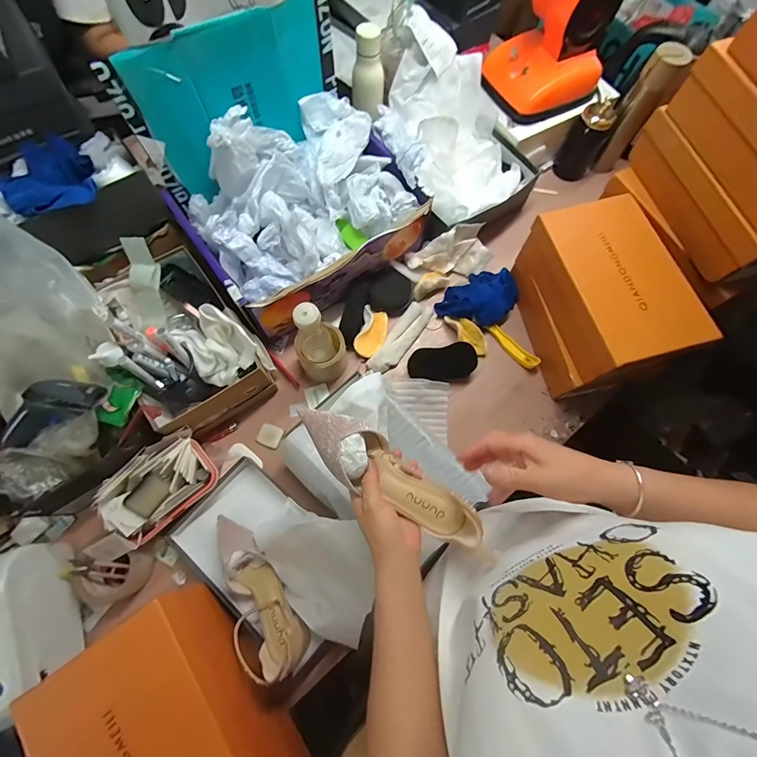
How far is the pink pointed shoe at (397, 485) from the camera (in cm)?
41.2
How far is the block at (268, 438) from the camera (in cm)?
66.2
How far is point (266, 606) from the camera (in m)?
0.51
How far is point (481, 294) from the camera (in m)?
0.71
